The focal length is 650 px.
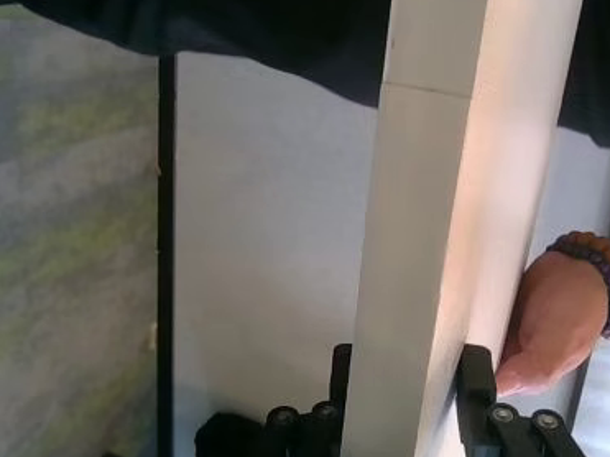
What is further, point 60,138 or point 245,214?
point 245,214

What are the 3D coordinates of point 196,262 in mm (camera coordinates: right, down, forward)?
(-251, 77, 1560)

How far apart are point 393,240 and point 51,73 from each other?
1138mm

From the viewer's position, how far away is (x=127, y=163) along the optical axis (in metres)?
1.381

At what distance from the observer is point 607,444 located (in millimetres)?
1372

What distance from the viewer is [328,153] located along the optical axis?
4.431ft

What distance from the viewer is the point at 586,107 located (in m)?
0.502

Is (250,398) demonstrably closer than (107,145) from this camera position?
No

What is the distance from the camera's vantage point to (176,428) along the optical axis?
1763 mm

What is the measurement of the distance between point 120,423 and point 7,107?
822mm

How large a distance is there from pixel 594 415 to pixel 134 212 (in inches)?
42.57

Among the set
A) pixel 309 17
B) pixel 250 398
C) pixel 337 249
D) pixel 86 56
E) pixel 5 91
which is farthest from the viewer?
pixel 250 398

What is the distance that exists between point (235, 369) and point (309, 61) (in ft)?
3.830

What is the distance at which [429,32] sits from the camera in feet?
0.347

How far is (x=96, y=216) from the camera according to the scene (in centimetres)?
132.4

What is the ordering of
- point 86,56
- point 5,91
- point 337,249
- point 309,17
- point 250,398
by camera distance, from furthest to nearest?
point 250,398, point 337,249, point 86,56, point 5,91, point 309,17

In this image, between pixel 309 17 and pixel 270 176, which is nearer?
pixel 309 17

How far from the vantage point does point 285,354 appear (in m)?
1.551

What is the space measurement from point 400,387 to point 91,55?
121.1cm

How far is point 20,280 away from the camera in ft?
3.857

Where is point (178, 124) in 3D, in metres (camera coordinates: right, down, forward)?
(-0.277, -0.232, 1.452)

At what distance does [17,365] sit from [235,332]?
0.508m

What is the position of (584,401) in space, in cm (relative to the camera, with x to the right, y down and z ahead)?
(59.6, 37.1, 135.3)
